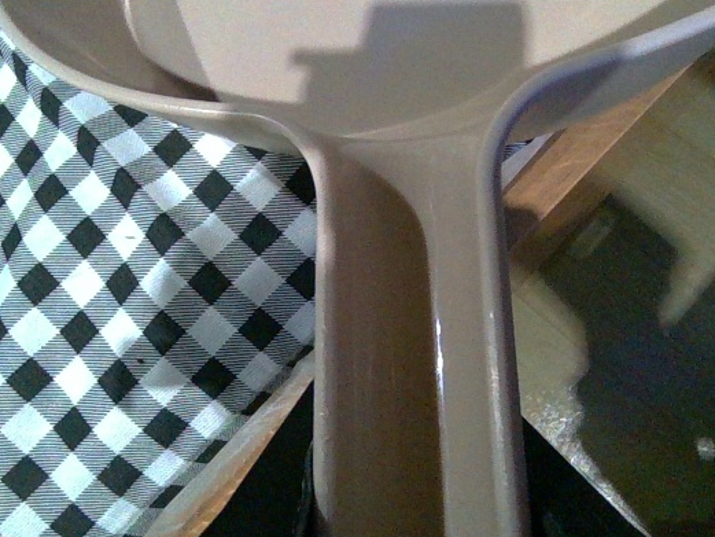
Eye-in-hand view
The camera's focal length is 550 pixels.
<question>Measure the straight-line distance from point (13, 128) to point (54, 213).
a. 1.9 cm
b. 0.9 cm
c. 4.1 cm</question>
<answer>c.</answer>
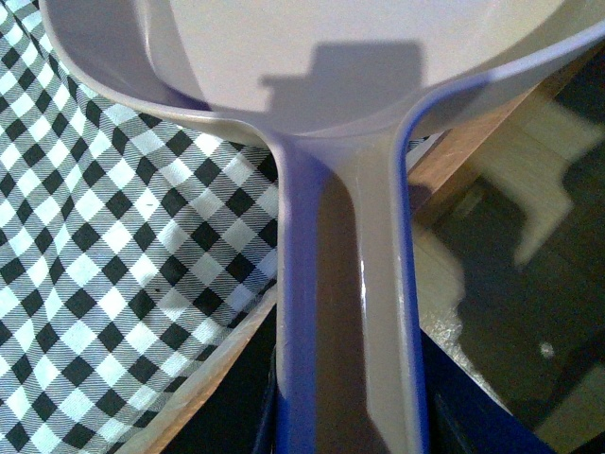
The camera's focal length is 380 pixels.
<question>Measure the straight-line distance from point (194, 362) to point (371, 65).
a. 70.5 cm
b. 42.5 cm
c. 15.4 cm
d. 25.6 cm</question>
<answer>c.</answer>
